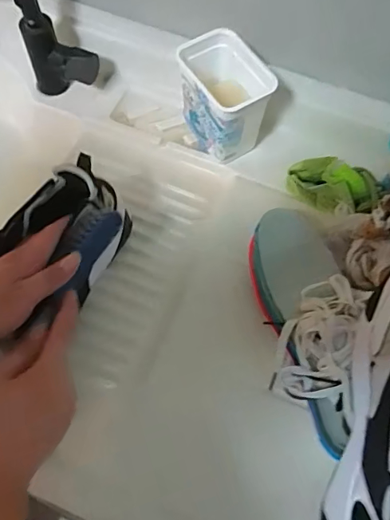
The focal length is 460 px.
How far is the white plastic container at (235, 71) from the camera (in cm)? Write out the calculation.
Edge pixels: (224, 27), (224, 162)
Physical size ≈ 17.9 cm
Apparent size = 162 - 27 = 135 px
Depth = focal length · physical size / apparent size = 460 · 17.9 / 135 = 61.0 cm
